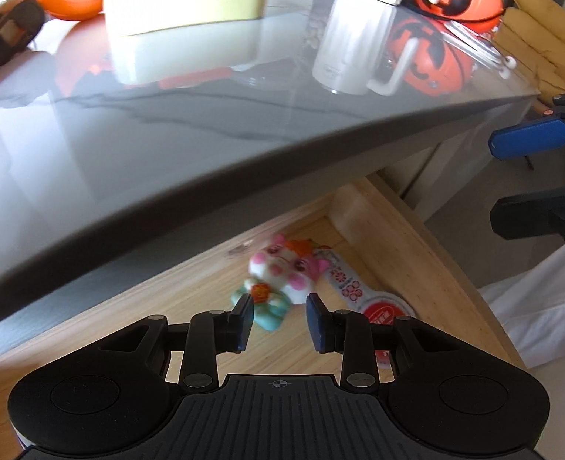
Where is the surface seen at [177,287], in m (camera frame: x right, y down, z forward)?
(-0.074, 0.041, 0.183)

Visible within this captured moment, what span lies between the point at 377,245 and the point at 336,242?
3.7 cm

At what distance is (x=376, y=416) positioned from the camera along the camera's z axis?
1.84 inches

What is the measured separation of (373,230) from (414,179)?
0.05m

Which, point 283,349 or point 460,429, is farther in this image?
point 283,349

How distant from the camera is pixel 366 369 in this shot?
2.61 inches

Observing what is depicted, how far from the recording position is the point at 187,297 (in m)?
0.18

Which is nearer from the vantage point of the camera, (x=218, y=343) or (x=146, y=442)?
(x=146, y=442)

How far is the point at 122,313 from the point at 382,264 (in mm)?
194

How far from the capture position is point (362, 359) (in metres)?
0.07

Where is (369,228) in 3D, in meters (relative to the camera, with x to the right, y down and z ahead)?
(0.068, -0.001, 0.212)

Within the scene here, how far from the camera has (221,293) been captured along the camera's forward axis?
192 millimetres

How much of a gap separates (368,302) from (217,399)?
0.553ft

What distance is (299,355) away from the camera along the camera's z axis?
0.587 ft

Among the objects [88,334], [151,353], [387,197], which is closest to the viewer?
[151,353]

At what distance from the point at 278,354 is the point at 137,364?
5.19 inches

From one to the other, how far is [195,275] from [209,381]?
134mm

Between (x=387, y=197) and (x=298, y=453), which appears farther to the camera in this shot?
(x=387, y=197)

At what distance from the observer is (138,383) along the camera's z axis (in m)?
0.05

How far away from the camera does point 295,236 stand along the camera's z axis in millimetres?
226

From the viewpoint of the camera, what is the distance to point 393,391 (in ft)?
0.18

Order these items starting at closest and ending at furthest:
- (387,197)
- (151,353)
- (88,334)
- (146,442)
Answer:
(146,442) → (151,353) → (88,334) → (387,197)

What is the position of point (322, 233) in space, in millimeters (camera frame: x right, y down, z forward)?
(34, 3, 235)
